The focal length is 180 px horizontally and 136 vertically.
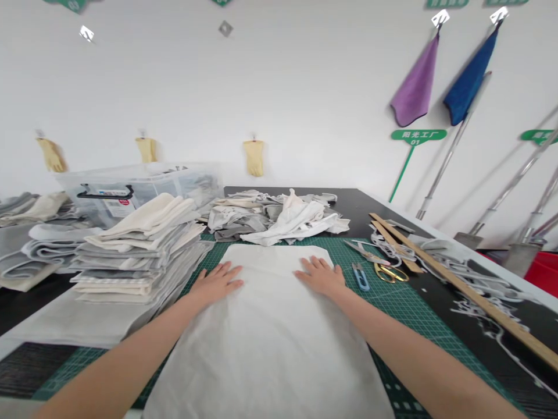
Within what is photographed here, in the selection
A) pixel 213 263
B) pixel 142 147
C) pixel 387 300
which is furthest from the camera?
pixel 142 147

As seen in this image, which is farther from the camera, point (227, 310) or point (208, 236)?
point (208, 236)

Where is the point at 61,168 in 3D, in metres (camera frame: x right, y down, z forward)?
(-1.920, -0.477, 1.449)

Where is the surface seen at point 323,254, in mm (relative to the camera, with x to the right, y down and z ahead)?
(126, 171, 529)

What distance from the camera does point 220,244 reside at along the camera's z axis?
0.57m

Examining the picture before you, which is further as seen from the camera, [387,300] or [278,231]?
[278,231]

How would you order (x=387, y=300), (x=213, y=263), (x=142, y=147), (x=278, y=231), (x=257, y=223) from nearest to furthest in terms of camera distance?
(x=387, y=300) < (x=213, y=263) < (x=278, y=231) < (x=257, y=223) < (x=142, y=147)

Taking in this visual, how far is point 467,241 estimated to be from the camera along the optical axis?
1385mm

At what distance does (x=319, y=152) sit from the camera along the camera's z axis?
1.15m

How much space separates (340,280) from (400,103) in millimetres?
1260

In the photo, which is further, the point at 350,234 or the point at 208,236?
the point at 350,234

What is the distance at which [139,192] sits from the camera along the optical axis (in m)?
0.59

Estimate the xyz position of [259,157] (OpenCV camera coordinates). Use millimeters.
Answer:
(-133, -462, 1181)

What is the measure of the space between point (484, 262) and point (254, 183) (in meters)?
1.23

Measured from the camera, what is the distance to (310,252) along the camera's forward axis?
0.53m

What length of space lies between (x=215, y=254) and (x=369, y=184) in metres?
1.20

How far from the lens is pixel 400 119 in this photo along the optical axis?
42.73 inches

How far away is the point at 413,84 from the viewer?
951 millimetres

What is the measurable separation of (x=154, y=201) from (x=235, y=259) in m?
0.29

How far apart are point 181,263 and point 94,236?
19.6 cm

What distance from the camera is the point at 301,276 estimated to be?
0.43 m

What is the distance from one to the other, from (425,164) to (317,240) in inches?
46.43

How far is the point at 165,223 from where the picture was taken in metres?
0.36
